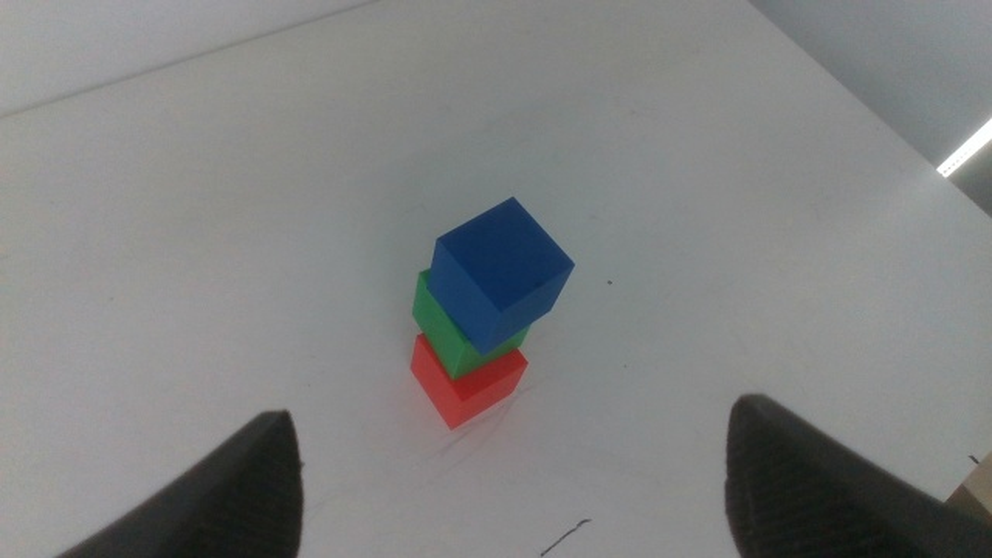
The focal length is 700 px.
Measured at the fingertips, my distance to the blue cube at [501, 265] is 23 centimeters.
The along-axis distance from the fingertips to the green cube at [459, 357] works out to 24 centimeters.
